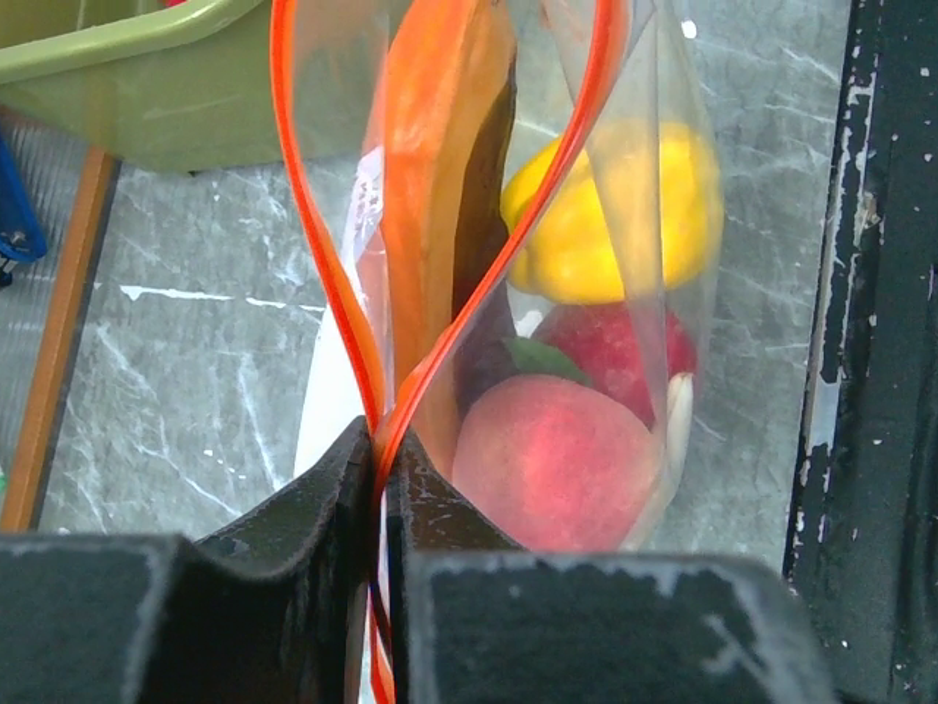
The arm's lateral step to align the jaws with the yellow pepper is 0.063 meters right.
